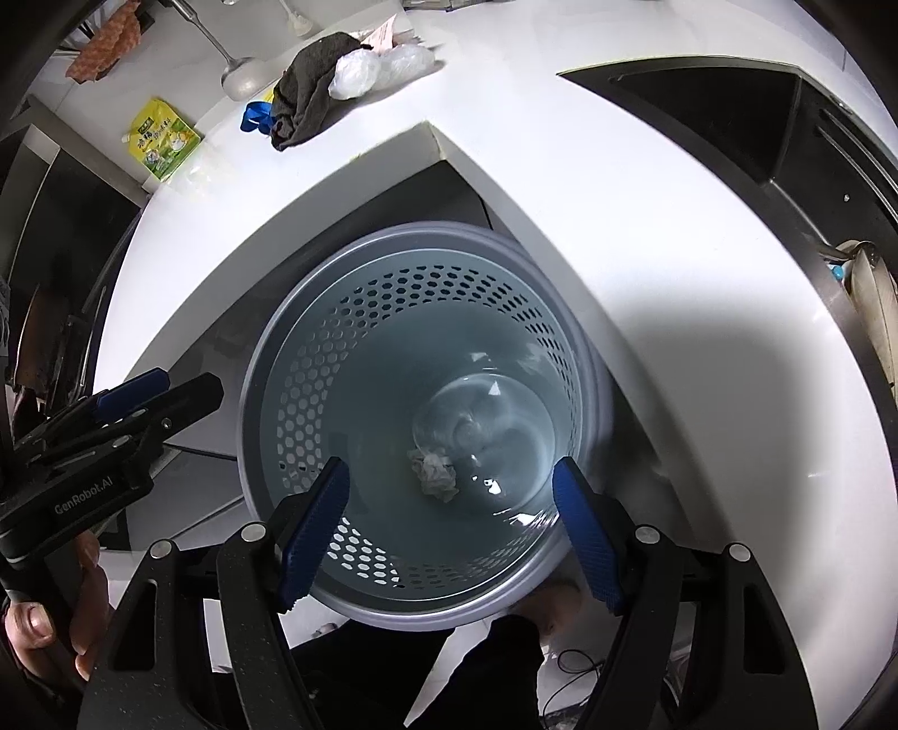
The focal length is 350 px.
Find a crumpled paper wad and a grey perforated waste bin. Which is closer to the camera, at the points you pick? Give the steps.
Crumpled paper wad: pixel (433, 474), depth: about 40.5 cm
Grey perforated waste bin: pixel (252, 388), depth: about 24.2 cm
Comparison: 24.2 < 40.5
Closer to the camera: grey perforated waste bin
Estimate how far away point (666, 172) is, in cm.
10.8
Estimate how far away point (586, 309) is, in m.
0.12
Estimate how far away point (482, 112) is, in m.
0.15
